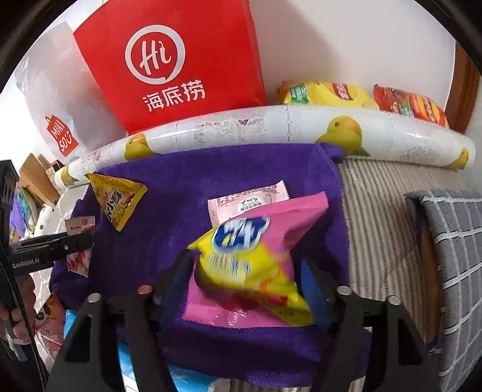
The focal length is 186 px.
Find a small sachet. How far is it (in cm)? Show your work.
Pixel: (250, 202)
Opposite edges: (209, 213), (287, 192)
Apparent size = √((287 - 209)² + (213 - 192)²) = 81 px
Actual size ≈ 7.6 cm
Depth = focal length × actual size / apparent size = 186 × 7.6 / 81 = 17.5 cm
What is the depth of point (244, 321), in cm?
10.8
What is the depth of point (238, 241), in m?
0.090
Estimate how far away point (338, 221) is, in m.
0.131
